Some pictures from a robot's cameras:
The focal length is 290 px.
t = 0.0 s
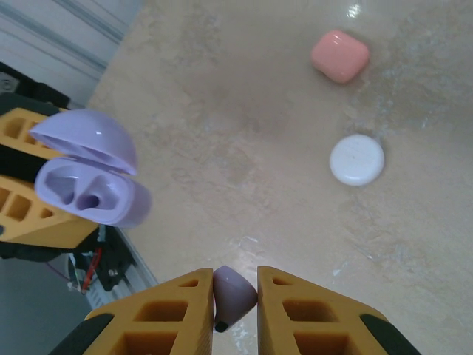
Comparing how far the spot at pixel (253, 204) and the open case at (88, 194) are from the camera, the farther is the spot at pixel (253, 204).
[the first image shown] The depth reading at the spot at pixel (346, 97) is 311 mm.
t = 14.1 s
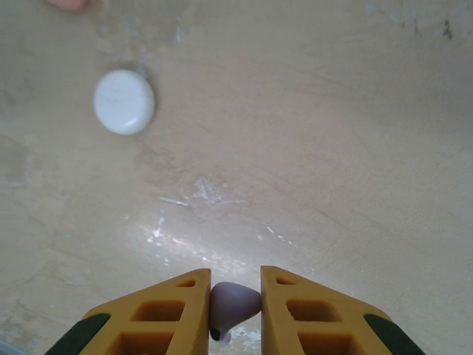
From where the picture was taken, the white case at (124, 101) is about 221 mm away.
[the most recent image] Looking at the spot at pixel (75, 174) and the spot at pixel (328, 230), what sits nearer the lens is the spot at pixel (328, 230).
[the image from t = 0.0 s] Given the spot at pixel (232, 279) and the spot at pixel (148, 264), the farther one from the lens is the spot at pixel (148, 264).
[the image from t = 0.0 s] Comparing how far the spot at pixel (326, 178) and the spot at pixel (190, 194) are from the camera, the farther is the spot at pixel (190, 194).
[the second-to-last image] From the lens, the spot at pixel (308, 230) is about 304 mm away.
